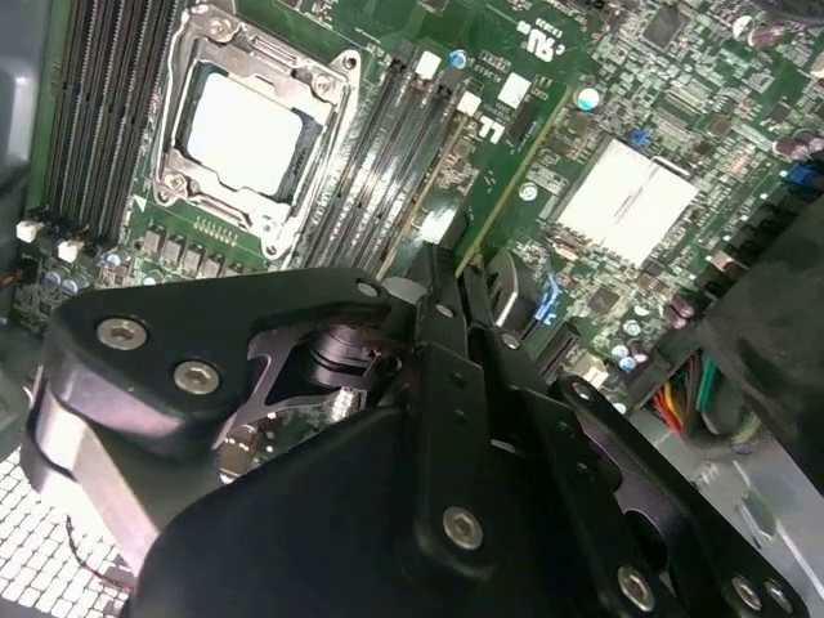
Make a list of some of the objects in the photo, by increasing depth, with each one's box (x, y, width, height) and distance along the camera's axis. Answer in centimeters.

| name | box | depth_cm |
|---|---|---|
| black plastic part | [44, 269, 346, 188] | 6.4 |
| black plastic part | [487, 248, 51, 84] | 18.0 |
| black plastic part | [698, 200, 126, 292] | 18.8 |
| green motherboard | [14, 0, 810, 406] | 20.6 |
| black plastic part | [507, 102, 32, 42] | 21.3 |
| silver metal heatsink | [556, 139, 142, 128] | 21.4 |
| colored wire bundle | [651, 353, 118, 105] | 23.0 |
| black plastic part | [439, 210, 31, 40] | 23.6 |
| black plastic part | [626, 324, 73, 83] | 24.1 |
| black plastic part | [536, 321, 45, 60] | 26.1 |

